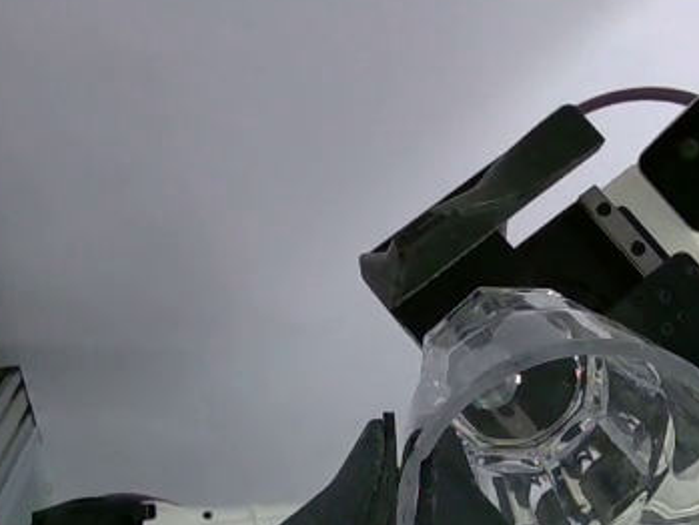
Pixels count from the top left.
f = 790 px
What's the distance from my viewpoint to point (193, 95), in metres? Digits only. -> 0.779
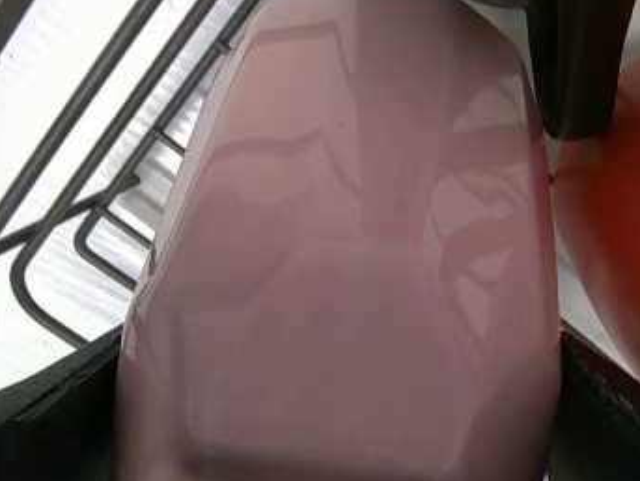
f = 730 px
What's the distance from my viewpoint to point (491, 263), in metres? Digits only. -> 0.116
